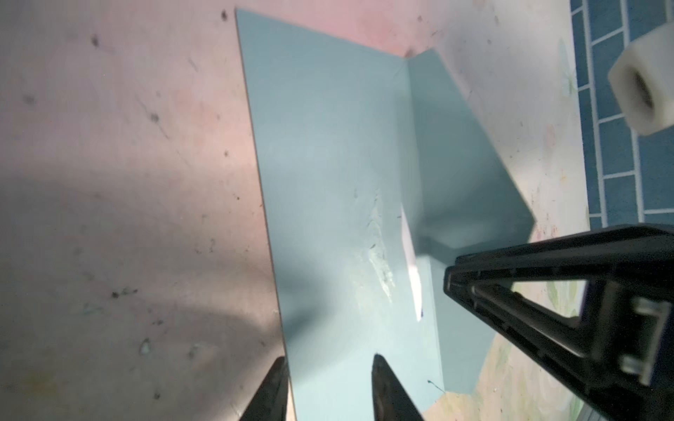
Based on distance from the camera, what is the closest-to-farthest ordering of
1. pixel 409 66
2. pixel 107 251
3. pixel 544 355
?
pixel 107 251 < pixel 544 355 < pixel 409 66

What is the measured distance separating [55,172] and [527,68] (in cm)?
41.2

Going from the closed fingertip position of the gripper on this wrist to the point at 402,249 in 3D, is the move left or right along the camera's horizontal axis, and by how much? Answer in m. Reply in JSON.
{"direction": "right", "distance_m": 0.050}

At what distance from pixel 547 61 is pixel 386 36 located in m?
0.308

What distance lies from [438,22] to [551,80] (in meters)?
0.252

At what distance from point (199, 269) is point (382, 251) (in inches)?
3.91

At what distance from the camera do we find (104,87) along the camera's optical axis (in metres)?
0.082

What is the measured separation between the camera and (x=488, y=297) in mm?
121

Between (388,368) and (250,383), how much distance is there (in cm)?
6.1

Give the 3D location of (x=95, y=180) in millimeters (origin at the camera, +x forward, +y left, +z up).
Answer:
(80, 79, 16)

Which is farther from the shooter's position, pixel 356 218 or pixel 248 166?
pixel 356 218

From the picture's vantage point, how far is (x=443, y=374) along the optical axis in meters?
0.174

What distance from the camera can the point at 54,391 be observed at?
7.3cm

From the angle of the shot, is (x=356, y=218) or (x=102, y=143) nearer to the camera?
(x=102, y=143)

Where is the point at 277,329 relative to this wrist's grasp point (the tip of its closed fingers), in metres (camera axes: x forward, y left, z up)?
(0.017, 0.023, 0.007)

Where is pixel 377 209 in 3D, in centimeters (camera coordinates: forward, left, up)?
(14.4, -3.0, 1.1)

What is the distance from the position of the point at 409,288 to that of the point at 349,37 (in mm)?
150

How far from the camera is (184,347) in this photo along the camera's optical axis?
92 millimetres

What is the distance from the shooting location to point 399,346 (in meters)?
0.152

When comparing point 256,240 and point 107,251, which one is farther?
point 256,240

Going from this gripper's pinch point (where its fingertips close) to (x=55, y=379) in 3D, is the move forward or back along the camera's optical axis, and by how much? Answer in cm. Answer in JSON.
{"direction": "back", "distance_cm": 2.0}

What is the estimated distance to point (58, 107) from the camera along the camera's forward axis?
3.01 inches

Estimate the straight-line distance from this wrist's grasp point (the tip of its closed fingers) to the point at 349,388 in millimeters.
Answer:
50

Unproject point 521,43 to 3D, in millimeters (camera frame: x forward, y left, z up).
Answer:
(269, -220, 199)

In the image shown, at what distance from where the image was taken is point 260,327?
107 millimetres

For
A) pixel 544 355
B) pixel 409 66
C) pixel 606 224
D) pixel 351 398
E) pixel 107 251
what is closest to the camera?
pixel 107 251

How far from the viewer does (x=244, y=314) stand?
104 mm
